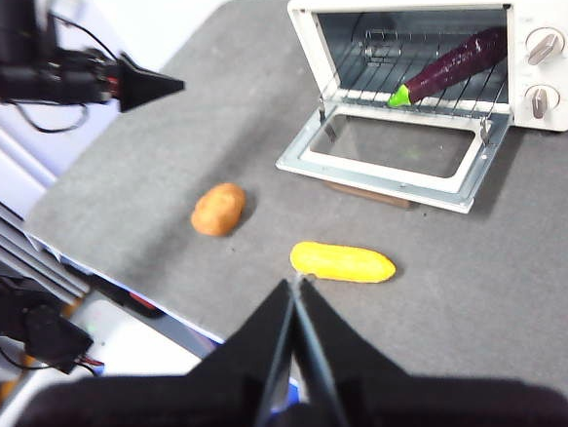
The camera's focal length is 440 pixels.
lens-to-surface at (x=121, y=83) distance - 502 millimeters
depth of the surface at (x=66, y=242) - 812 millimeters
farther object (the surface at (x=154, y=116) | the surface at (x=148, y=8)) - The surface at (x=148, y=8)
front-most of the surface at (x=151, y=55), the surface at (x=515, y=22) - The surface at (x=515, y=22)
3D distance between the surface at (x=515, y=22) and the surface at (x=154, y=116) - 731 millimeters
